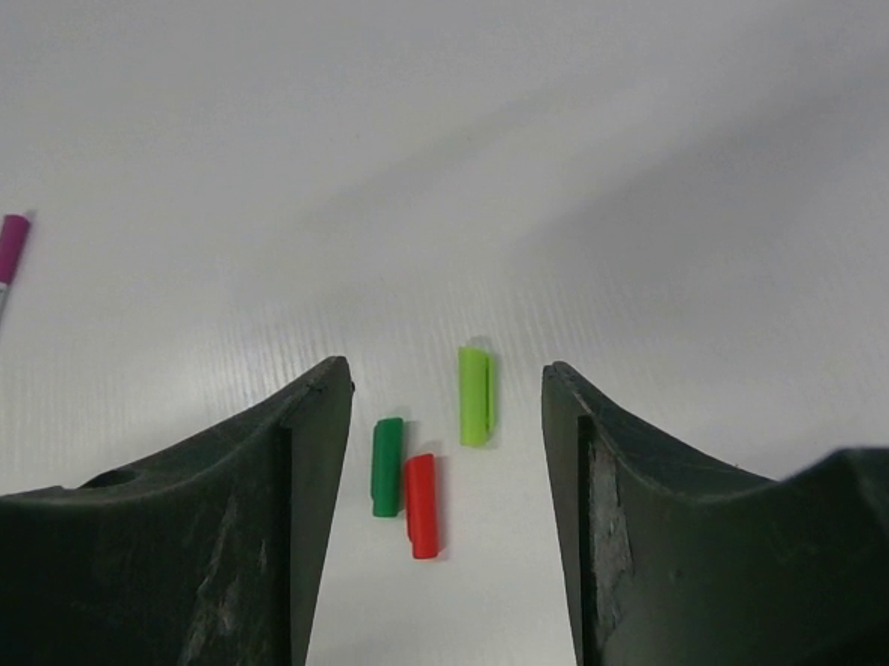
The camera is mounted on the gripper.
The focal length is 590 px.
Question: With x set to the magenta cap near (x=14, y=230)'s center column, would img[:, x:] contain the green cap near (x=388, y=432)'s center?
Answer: Yes.

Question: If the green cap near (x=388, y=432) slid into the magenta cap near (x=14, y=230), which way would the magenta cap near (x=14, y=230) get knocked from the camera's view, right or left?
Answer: Left.

